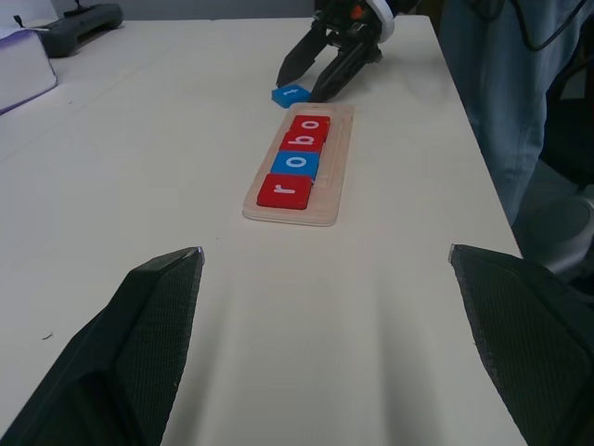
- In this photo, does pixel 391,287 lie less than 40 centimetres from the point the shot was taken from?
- yep
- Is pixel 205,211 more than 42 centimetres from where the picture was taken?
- nope
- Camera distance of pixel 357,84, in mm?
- About 352 millimetres from the camera.
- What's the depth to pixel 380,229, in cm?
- I'd say 20.1 centimetres.
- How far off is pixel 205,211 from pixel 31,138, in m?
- The distance is about 0.206 metres.
